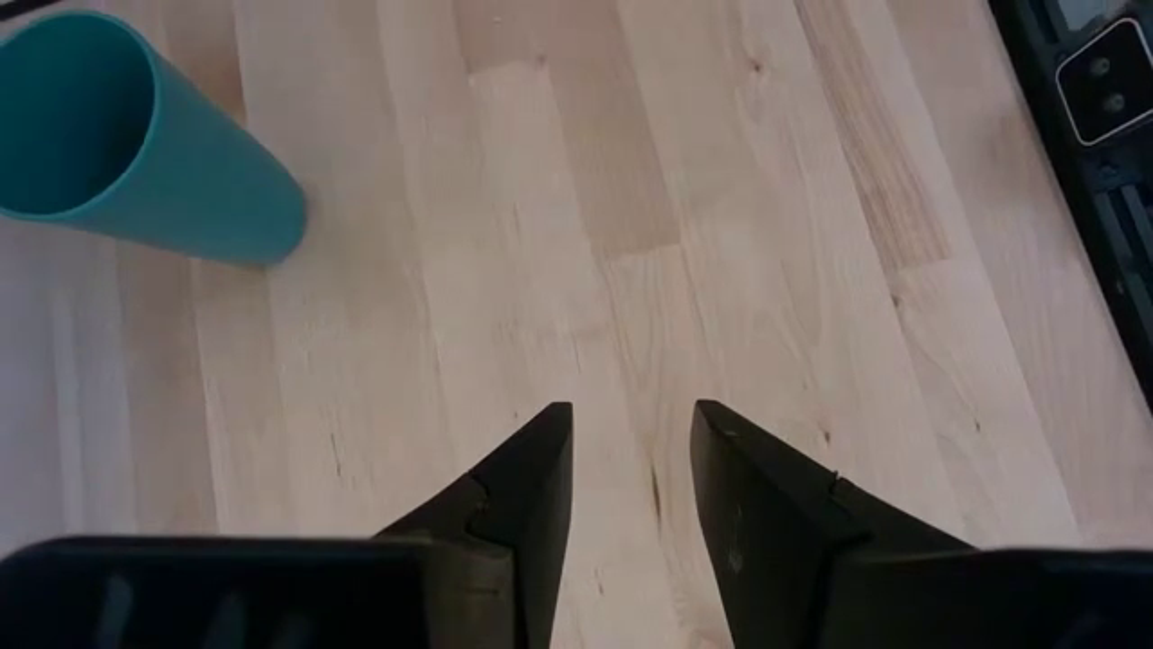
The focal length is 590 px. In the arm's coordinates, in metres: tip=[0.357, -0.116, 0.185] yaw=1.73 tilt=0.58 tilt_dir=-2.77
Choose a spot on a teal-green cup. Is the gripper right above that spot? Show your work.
Teal-green cup: pixel (105, 146)
Where the gripper would land: (654, 449)
Offset right in the picture ≈ -0.251 m
Offset up in the picture ≈ 0.138 m
Picture right, in the arm's axes = (cos(yaw), sin(yaw)) = (cos(1.73), sin(1.73)) = (-0.159, 0.987)
Picture up, in the arm's axes = (-sin(yaw), cos(yaw)) = (-0.987, -0.159)
Move = offset right × picture right + offset up × picture up = -0.251 × (-0.159, 0.987) + 0.138 × (-0.987, -0.159) = (-0.096, -0.270) m
Goal = tip + move = (0.357, -0.116) + (-0.096, -0.270) = (0.261, -0.386) m
Distance to move = √((-0.096)² + (-0.270)²) = 0.287 m
Lined up (within 0.02 m)? 0.287 ≥ 0.02, so no
